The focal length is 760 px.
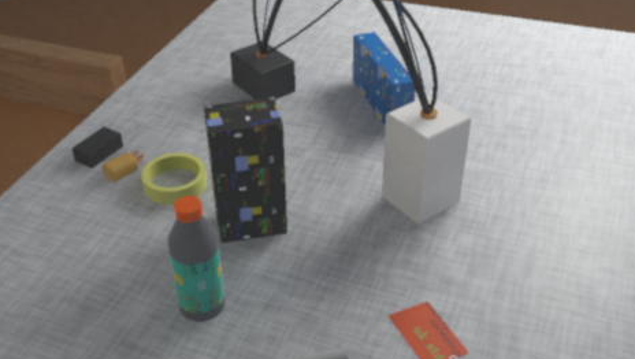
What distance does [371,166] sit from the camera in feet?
3.693

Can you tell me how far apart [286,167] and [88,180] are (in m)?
0.294

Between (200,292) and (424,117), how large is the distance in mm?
356

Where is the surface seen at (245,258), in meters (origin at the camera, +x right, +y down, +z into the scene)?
(-0.092, 0.101, 0.971)

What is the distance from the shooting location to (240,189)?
946 mm

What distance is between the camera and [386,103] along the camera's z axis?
1182 millimetres

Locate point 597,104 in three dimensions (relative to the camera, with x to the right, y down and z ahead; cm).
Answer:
(44.4, -11.9, 125.2)

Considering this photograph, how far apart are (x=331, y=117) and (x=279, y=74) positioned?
0.370 ft

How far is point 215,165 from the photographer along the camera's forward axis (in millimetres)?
916

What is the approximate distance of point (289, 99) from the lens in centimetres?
127.7

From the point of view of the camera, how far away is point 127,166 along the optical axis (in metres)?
1.097

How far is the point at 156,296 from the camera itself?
917 millimetres

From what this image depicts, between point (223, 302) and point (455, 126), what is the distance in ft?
1.173

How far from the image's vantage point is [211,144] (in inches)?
35.30

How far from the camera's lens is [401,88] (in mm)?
1150

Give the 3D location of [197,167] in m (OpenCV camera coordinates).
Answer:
(-0.175, -0.017, 1.101)
